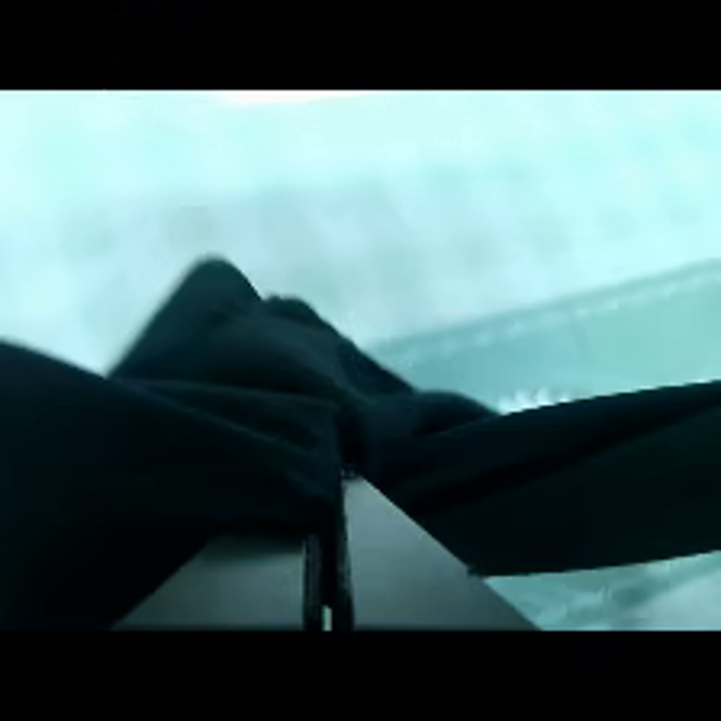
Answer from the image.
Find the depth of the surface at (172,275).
The surface at (172,275) sits about 0.546 m away.
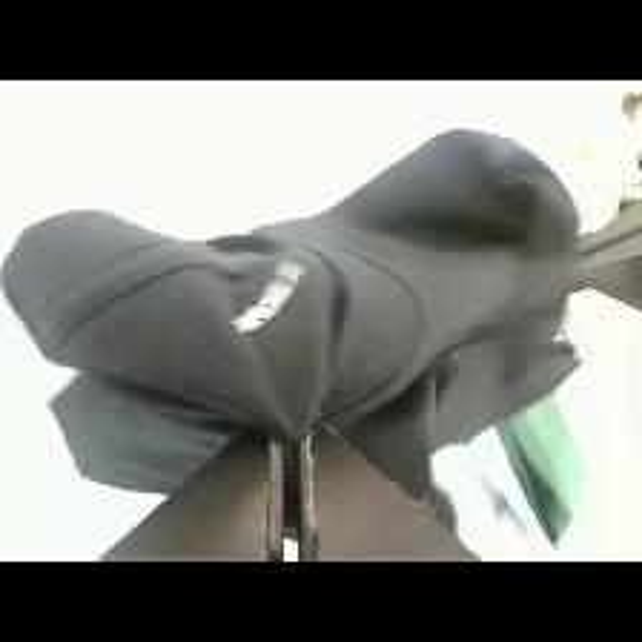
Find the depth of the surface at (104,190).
The surface at (104,190) sits about 0.523 m away.
